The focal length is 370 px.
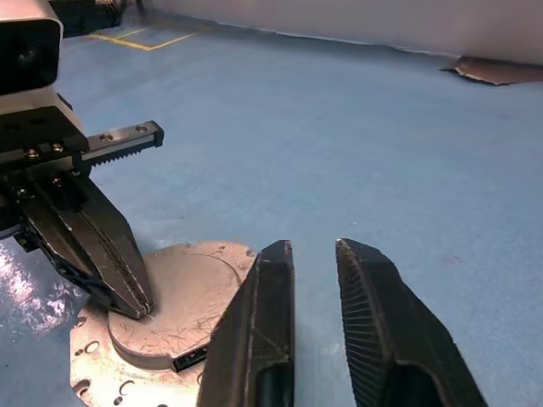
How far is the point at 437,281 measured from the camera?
22.4cm

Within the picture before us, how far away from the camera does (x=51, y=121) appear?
16.1 cm

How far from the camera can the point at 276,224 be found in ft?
0.887

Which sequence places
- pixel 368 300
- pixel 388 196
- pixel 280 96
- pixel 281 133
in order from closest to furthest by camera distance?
pixel 368 300, pixel 388 196, pixel 281 133, pixel 280 96

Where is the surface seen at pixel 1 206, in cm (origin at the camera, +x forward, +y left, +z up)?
(15.5, 11.6, -0.1)

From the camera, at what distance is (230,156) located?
35.8 centimetres

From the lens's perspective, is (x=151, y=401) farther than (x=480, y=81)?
No

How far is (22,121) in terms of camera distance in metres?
0.155

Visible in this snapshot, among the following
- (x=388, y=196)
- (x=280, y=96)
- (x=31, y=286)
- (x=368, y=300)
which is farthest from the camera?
(x=280, y=96)

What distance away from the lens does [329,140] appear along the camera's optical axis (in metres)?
0.366

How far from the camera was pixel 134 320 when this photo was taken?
13.9cm

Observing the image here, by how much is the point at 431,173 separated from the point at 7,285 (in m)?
0.329

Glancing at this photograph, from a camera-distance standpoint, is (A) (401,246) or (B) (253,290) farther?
(A) (401,246)

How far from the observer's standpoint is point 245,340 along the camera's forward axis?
6.4 cm

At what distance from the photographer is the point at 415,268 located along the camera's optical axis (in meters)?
0.233

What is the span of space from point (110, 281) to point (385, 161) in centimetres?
26.6

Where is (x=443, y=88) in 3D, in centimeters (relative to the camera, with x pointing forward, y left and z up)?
(44.3, -21.0, 14.1)

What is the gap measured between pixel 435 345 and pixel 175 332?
9.9 cm

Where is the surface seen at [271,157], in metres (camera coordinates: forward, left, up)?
(0.349, 0.000, 0.044)

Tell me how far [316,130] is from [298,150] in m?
0.046

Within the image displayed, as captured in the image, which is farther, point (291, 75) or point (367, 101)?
point (291, 75)

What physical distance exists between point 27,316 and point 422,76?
0.492m

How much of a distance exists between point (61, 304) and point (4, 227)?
8.2 centimetres
